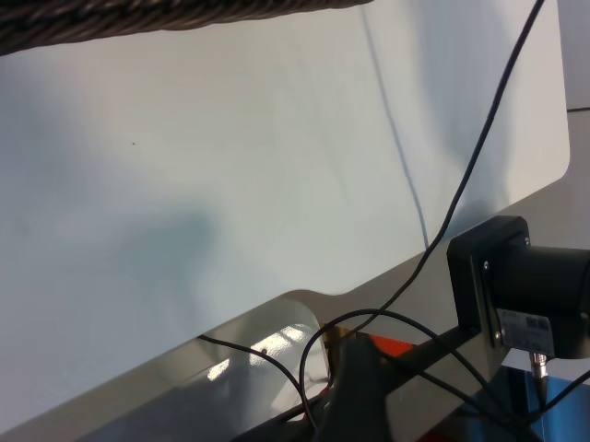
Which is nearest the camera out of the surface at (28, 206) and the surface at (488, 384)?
the surface at (28, 206)
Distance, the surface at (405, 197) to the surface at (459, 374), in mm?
143 millimeters
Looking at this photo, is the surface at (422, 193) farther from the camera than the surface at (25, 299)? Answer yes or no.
yes
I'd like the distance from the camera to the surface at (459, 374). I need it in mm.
374 millimeters
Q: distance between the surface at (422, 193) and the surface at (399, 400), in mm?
161 millimeters
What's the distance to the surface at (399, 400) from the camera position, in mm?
353 millimeters
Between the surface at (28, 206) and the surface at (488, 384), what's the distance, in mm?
347 millimeters
